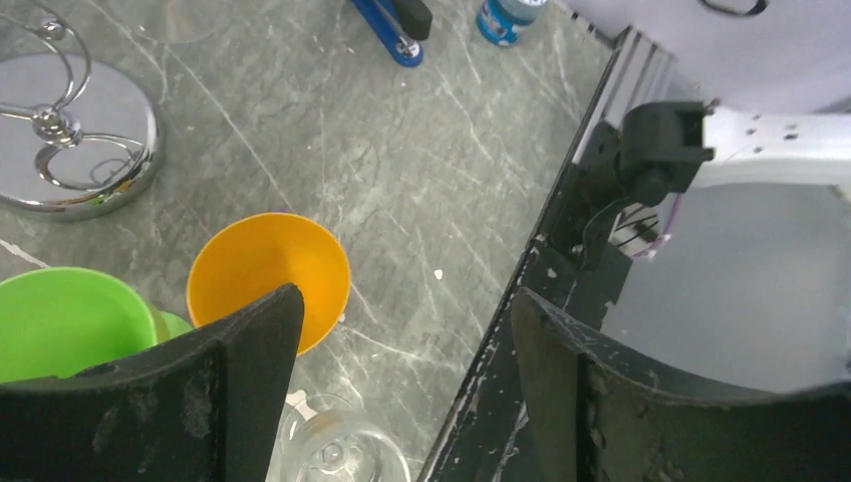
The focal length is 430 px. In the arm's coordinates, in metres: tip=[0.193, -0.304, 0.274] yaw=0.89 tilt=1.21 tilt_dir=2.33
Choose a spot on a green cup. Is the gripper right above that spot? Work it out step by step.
Green cup: at (78, 320)
Where the gripper would land: (327, 344)
Gap right in the picture ≈ -0.153 m
Gap up in the picture ≈ 0.002 m
Picture right, in the arm's axes = (cos(yaw), sin(yaw)) = (cos(0.89), sin(0.89)) = (0.629, 0.777)
Picture up, in the arm's axes = (-sin(yaw), cos(yaw)) = (-0.777, 0.629)
Move = gap right * picture right + gap up * picture up = -0.153 * (0.629, 0.777) + 0.002 * (-0.777, 0.629) = (-0.098, -0.118) m
Goal = tip + move = (0.193, -0.304) + (-0.098, -0.118) = (0.095, -0.422) m
Distance to move = sqrt((-0.098)^2 + (-0.118)^2) = 0.153 m
Lined up (within 0.02 m)? 0.153 >= 0.02, so no
